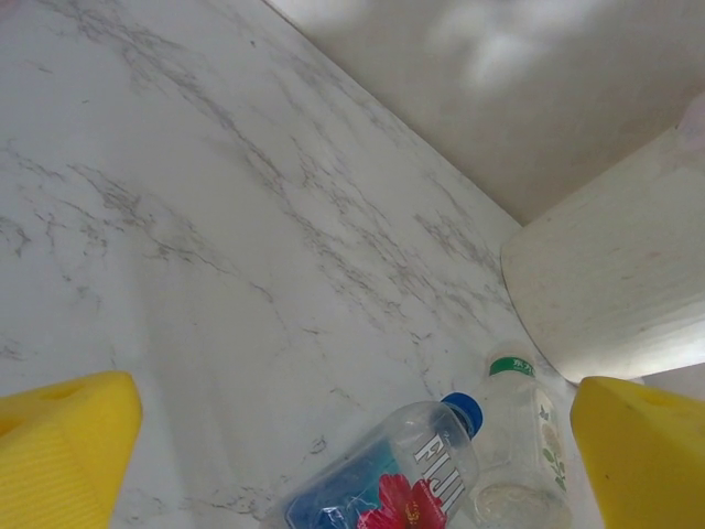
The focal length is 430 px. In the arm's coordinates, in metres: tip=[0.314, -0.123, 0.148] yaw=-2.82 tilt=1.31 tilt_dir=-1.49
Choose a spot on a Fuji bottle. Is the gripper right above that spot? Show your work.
Fuji bottle: pixel (386, 485)
Going straight down, the gripper lands at: (133, 495)
Gap right in the picture: about 0.093 m
Gap up in the picture: about 0.009 m
Picture right, in the arm's axes = (cos(yaw), sin(yaw)) = (cos(-2.82), sin(-2.82)) = (-0.949, -0.316)
Picture up, in the arm's axes = (-sin(yaw), cos(yaw)) = (0.316, -0.949)
Move = gap right * picture right + gap up * picture up = 0.093 * (-0.949, -0.316) + 0.009 * (0.316, -0.949) = (-0.085, -0.038) m
Target = tip + move = (0.314, -0.123) + (-0.085, -0.038) = (0.229, -0.161) m
Distance to move = sqrt((-0.085)^2 + (-0.038)^2) = 0.093 m
Lined up (within 0.02 m)? 0.093 >= 0.02, so no
